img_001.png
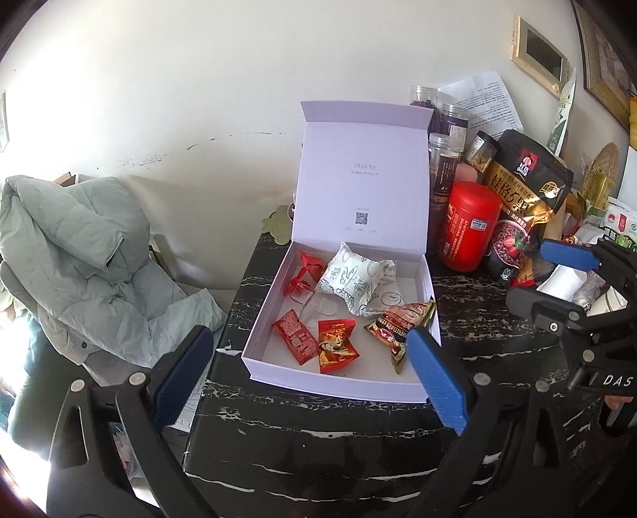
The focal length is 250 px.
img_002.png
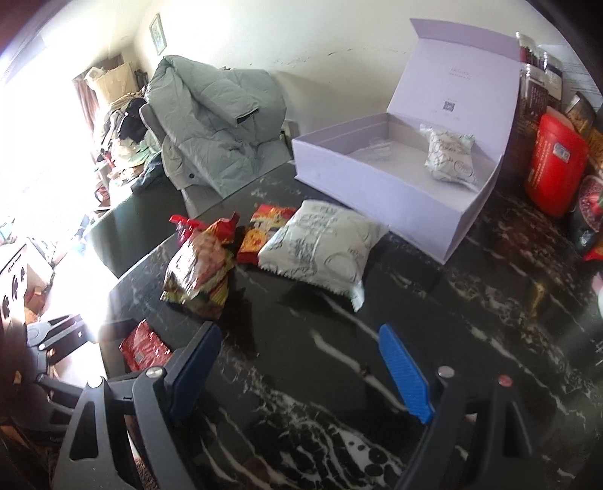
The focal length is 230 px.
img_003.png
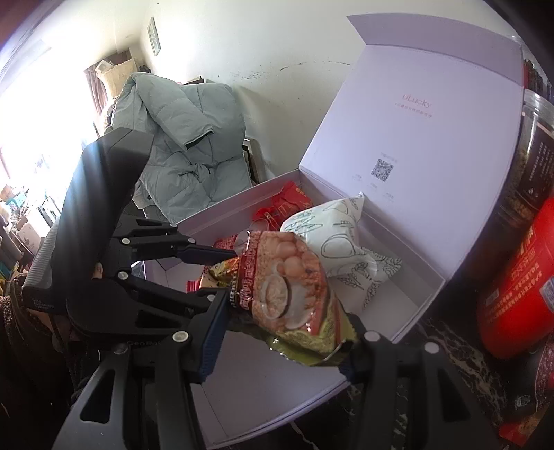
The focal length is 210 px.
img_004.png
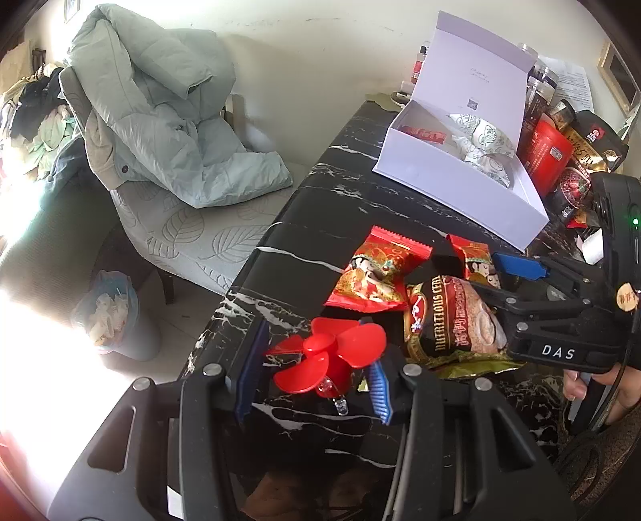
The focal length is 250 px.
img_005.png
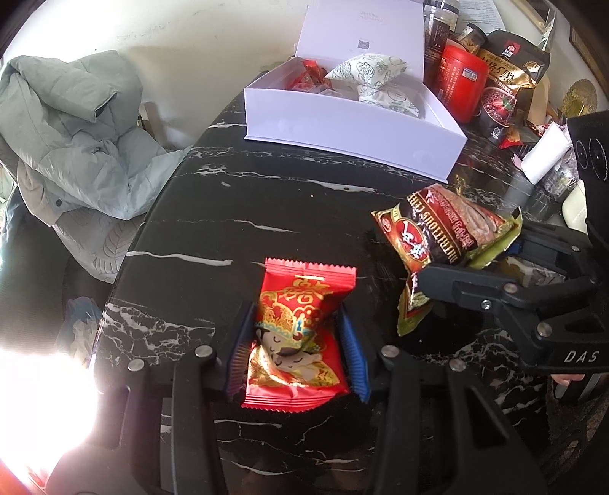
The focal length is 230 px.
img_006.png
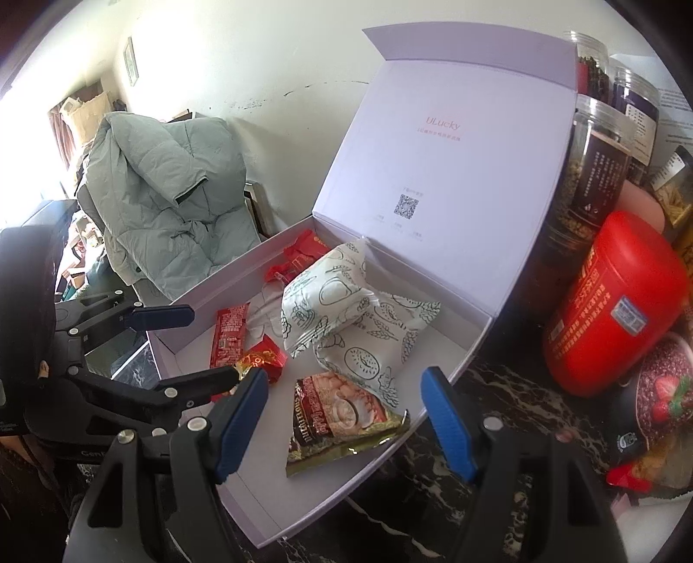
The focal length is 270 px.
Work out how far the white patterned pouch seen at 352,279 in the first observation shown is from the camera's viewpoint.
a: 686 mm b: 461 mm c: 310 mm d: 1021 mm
c
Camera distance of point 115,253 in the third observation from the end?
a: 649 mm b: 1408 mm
a
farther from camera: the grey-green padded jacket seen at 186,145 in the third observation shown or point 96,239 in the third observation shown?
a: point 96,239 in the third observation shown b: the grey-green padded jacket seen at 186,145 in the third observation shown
b
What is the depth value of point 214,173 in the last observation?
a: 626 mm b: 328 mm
a
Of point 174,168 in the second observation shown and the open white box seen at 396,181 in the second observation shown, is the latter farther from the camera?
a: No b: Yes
a
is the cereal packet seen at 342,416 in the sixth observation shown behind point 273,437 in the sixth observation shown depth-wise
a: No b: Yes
a
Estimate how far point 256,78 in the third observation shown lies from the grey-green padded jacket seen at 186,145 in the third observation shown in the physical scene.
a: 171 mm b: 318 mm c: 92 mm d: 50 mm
b
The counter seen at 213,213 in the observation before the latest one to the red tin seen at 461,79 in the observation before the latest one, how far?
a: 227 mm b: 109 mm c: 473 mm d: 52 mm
c
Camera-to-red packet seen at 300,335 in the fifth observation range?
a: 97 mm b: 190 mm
a
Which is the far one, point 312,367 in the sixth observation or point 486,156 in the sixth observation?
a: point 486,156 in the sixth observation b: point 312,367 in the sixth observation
b
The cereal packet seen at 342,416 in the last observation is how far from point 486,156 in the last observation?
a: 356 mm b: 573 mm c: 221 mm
c
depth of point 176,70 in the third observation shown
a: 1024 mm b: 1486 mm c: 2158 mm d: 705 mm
a
